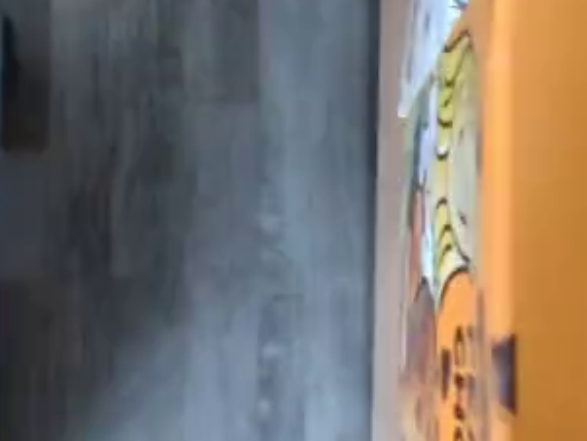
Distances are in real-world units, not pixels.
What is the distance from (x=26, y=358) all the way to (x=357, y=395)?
0.28 meters

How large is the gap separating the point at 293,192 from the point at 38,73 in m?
0.24

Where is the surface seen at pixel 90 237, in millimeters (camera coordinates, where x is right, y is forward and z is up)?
(-170, 1020, -13)

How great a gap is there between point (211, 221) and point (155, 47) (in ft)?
0.52

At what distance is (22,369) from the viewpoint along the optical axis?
1.02 m

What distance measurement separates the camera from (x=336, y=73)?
103.3 cm

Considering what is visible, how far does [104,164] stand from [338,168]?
199 mm

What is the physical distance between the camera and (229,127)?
3.370 feet

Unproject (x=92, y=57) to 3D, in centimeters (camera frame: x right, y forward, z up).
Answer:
(-17.0, 102.1, 13.9)

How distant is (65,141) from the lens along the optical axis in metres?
1.02

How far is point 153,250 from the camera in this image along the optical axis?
1022 mm

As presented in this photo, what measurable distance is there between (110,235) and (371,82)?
260 millimetres

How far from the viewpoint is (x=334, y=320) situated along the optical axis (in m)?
1.03

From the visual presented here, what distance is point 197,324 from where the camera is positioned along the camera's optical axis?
1023 millimetres

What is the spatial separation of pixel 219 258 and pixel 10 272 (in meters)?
0.17

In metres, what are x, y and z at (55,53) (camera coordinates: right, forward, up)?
(-0.200, 1.020, 0.142)

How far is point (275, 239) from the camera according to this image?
3.374 ft

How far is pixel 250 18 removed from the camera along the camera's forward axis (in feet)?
3.37
